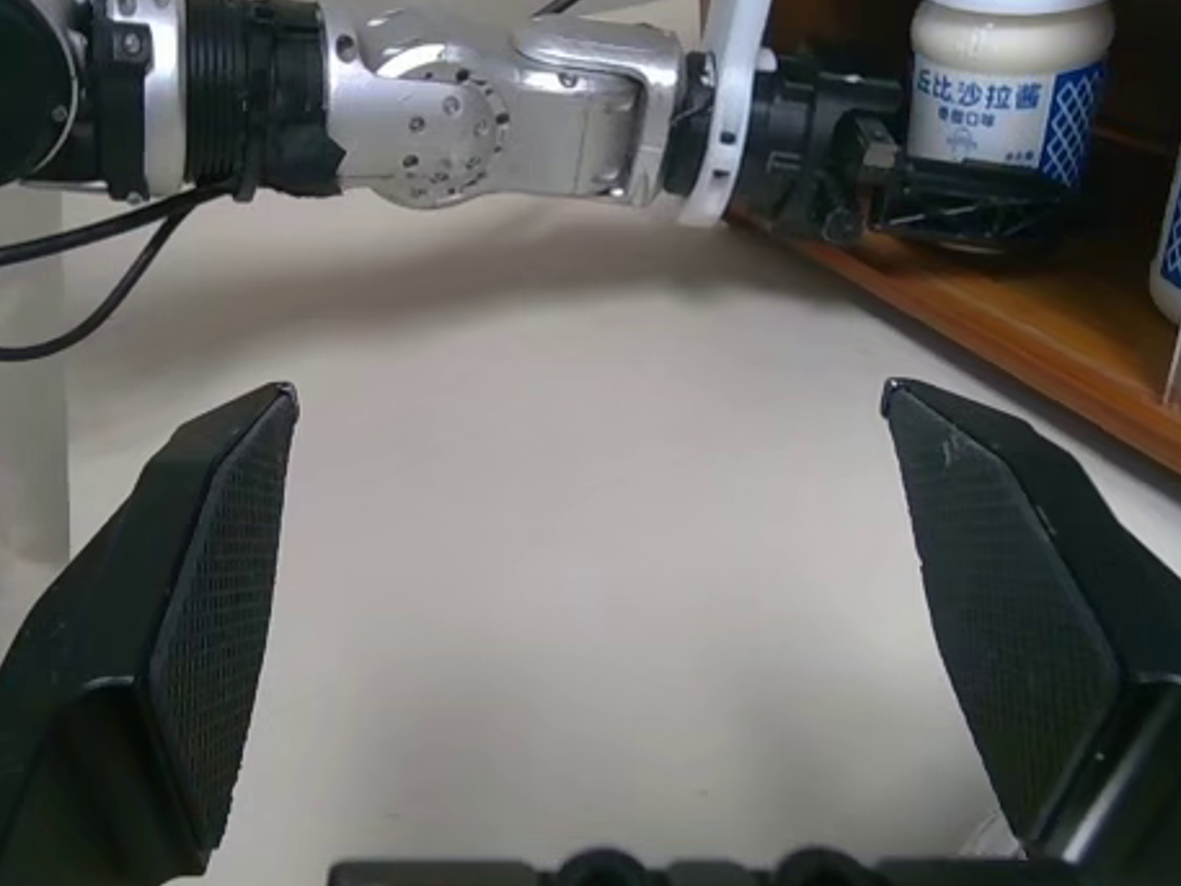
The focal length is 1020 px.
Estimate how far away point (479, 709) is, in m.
0.24
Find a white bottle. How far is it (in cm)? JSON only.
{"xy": [1014, 24], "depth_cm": 28.4}
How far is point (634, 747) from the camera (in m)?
0.22
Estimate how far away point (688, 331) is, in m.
0.37
